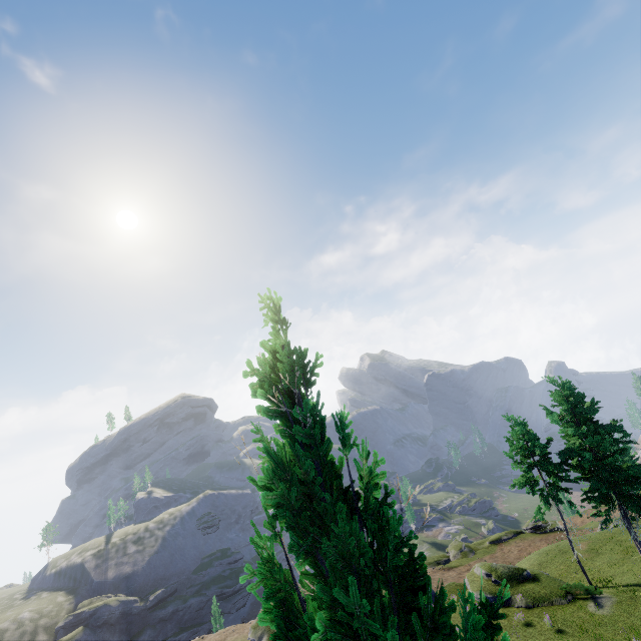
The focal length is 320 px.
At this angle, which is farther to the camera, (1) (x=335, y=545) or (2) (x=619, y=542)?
(2) (x=619, y=542)

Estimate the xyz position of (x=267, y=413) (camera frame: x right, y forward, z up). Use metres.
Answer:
(-0.43, 2.60, -0.75)

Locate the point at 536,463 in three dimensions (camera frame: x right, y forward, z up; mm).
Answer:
(17088, 25375, -11300)

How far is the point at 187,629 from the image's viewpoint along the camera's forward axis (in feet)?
254

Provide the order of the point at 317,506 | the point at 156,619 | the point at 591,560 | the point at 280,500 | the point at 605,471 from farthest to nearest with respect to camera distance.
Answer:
the point at 156,619 → the point at 591,560 → the point at 605,471 → the point at 317,506 → the point at 280,500

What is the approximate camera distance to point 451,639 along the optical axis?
2.13 meters

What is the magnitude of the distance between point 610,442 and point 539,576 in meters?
11.2

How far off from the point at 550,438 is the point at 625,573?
32.8ft

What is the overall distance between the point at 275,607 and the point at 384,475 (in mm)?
1159

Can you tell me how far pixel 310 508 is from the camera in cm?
242

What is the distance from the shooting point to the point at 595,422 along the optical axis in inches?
952

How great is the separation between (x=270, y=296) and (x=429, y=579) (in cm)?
256

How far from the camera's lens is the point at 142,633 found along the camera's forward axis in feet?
243

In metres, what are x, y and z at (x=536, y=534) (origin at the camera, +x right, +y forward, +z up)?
(36.22, 53.78, -35.88)

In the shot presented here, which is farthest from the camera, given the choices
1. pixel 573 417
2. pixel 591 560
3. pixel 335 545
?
pixel 591 560

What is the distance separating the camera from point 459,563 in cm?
5119

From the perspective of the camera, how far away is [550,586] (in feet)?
73.8

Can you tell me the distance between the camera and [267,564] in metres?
2.21

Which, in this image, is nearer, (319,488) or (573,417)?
(319,488)

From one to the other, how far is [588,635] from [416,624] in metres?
27.4

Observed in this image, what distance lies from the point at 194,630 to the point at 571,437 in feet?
321

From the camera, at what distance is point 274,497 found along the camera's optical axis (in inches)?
89.1

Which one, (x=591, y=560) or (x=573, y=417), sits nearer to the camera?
(x=573, y=417)
